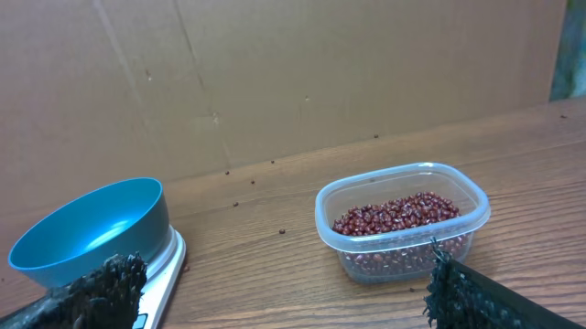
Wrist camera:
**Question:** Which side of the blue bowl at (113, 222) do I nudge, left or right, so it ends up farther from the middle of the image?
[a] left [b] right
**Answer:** b

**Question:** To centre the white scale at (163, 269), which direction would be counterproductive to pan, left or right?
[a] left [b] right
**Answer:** b

